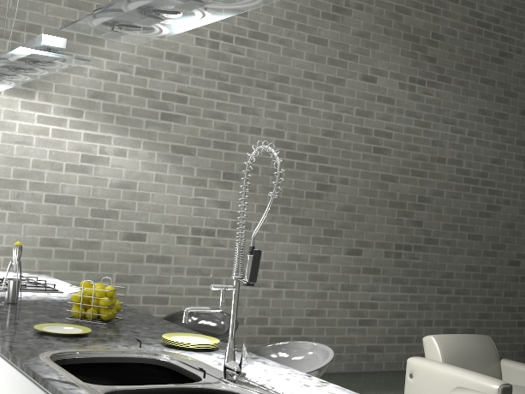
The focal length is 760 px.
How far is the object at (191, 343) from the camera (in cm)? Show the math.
Edges: (163, 340), (219, 343)
Real size ≈ 21.1 cm
Apparent size = √((219 − 163)² + (343 − 340)²) = 56 px
Distance = focal length × real size ÷ apparent size = 760 × 21.1 ÷ 56 = 286.4 cm
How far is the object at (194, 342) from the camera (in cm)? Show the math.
Edges: (162, 339), (219, 343)
Real size ≈ 21.4 cm
Apparent size = √((219 − 162)² + (343 − 339)²) = 57 px
Distance = focal length × real size ÷ apparent size = 760 × 21.4 ÷ 57 = 285.3 cm
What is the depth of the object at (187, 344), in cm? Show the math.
Edges: (164, 343), (219, 345)
Real size ≈ 20.7 cm
Apparent size = √((219 − 164)² + (345 − 343)²) = 55 px
Distance = focal length × real size ÷ apparent size = 760 × 20.7 ÷ 55 = 286.0 cm
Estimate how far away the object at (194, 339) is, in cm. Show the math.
Edges: (162, 337), (220, 341)
Real size ≈ 21.5 cm
Apparent size = √((220 − 162)² + (341 − 337)²) = 58 px
Distance = focal length × real size ÷ apparent size = 760 × 21.5 ÷ 58 = 281.7 cm
